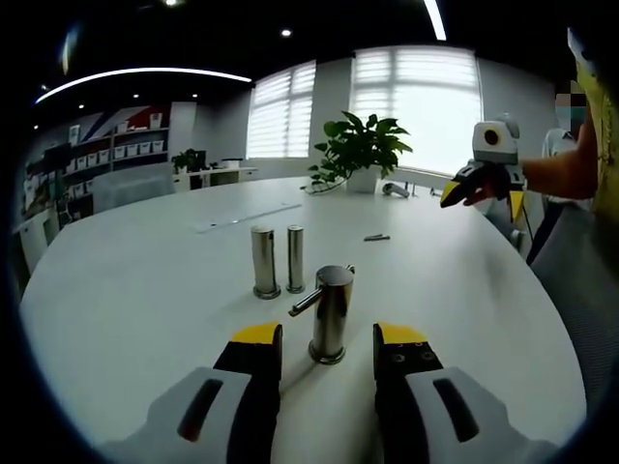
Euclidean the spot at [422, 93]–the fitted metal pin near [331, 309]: 2.7 m
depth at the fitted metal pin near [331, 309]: 0.1 m
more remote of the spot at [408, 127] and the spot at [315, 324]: The spot at [408, 127]
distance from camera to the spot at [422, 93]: 1.8 m
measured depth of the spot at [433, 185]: 2.1 m
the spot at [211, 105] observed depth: 4.1 m
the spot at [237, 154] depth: 4.1 m
